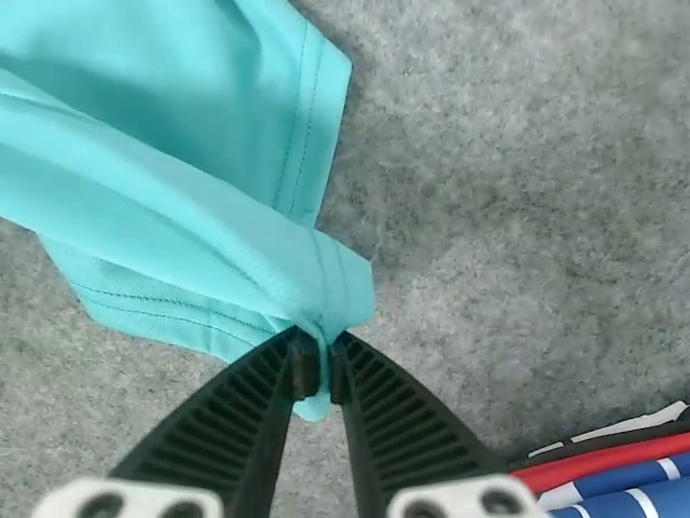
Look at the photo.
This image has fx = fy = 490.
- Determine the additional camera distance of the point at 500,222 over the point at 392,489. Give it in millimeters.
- Just about 132 mm.
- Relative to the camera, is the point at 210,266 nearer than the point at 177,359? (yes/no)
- Yes.
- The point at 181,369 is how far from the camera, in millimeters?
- Its depth is about 227 mm.
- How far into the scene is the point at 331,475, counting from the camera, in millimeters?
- It's roughly 247 mm from the lens.
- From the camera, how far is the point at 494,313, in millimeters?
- Estimated at 224 mm.
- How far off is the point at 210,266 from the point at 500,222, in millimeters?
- Somewhere around 125 mm.
